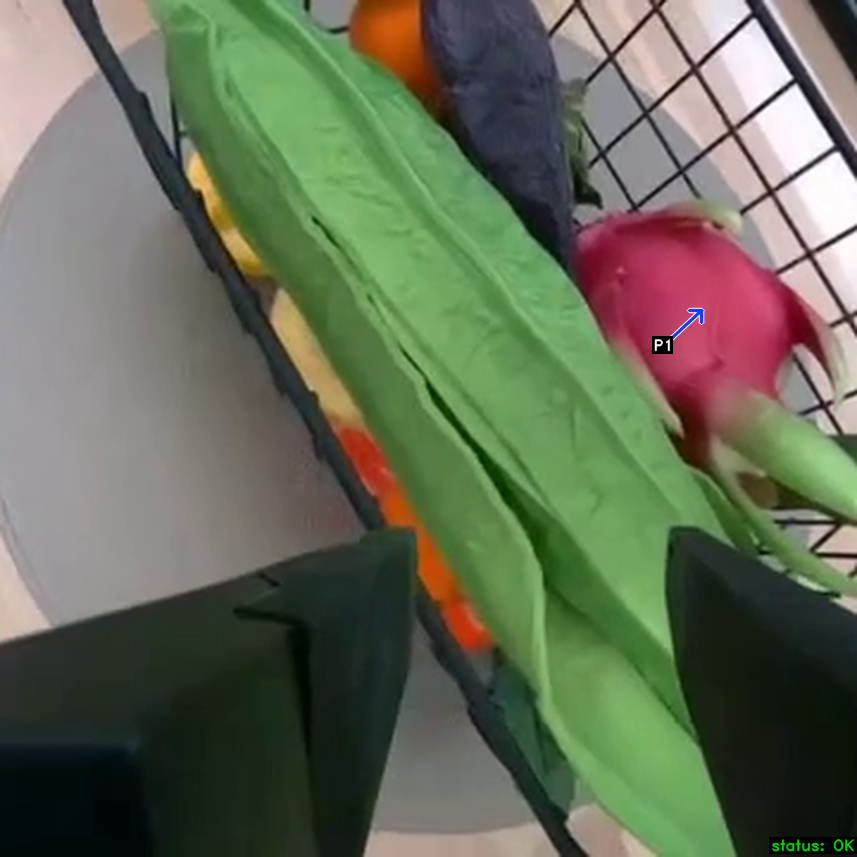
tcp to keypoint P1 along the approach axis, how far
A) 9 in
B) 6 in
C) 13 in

B

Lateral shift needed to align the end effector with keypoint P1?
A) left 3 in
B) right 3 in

B

